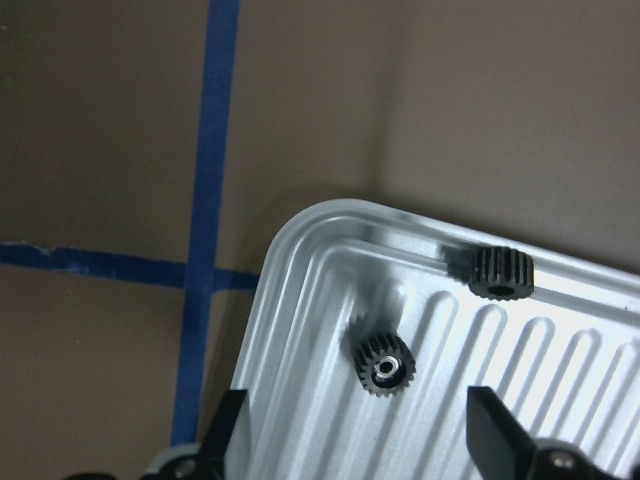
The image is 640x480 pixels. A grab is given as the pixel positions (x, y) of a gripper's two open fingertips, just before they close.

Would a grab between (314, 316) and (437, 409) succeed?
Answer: Yes

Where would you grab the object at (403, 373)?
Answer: [[328, 377], [436, 338]]

